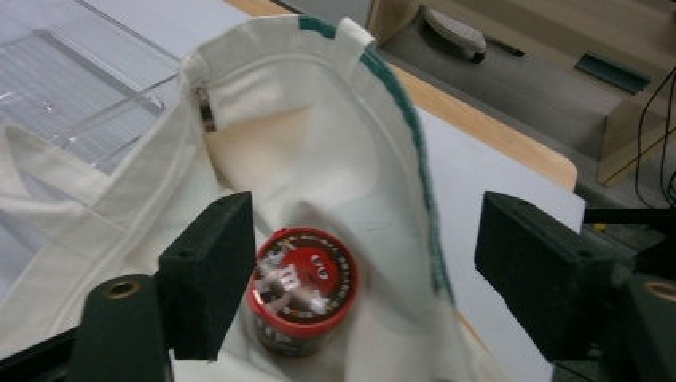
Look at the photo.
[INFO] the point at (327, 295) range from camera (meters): 0.198
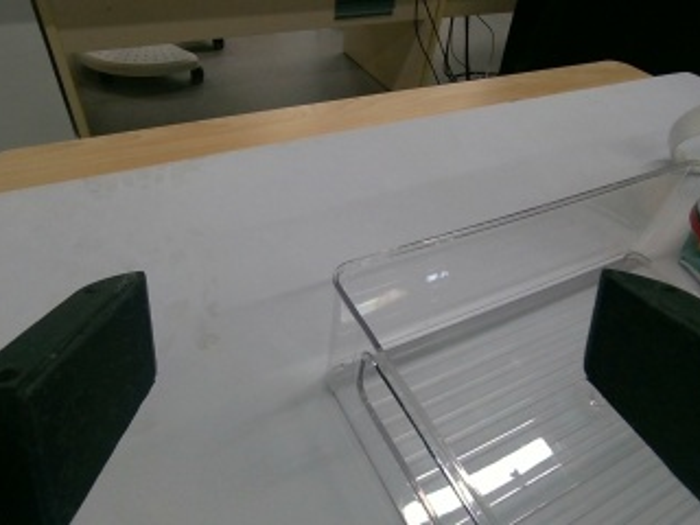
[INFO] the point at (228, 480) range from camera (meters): 0.208
